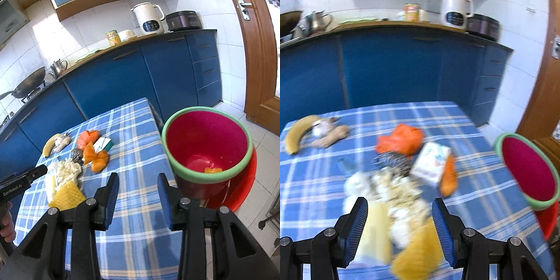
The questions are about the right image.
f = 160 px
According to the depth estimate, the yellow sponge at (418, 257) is 0.138 m from the camera.
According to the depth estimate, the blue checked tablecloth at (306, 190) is 0.221 m from the camera.
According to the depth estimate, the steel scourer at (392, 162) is 0.247 m from the camera.
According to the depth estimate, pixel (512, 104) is 1.219 m from the camera.
